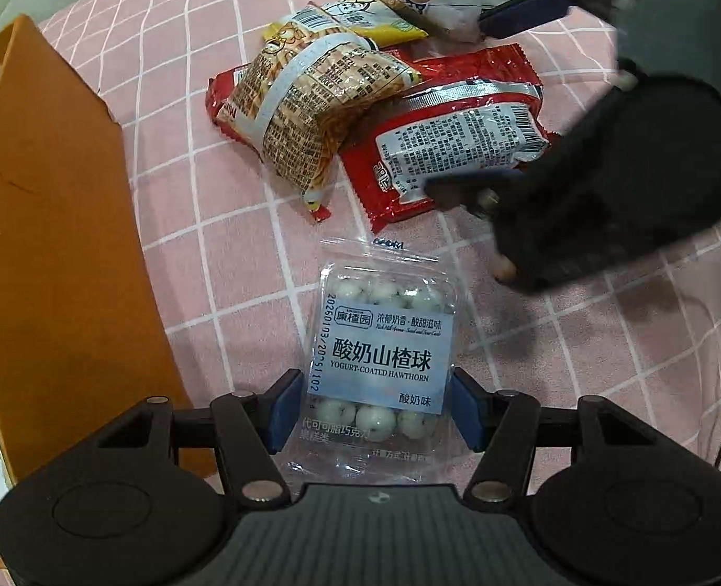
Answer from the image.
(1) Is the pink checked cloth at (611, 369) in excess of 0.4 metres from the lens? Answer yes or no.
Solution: No.
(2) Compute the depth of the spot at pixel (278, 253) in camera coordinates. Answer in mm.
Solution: Its depth is about 189 millimetres.
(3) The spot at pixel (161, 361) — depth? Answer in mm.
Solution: Maybe 156 millimetres.
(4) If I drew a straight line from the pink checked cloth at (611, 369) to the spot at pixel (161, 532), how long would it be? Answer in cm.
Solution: Approximately 20.6 centimetres.
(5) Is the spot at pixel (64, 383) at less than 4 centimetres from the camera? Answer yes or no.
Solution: No.
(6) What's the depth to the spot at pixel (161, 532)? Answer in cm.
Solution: It's 4.7 centimetres away.
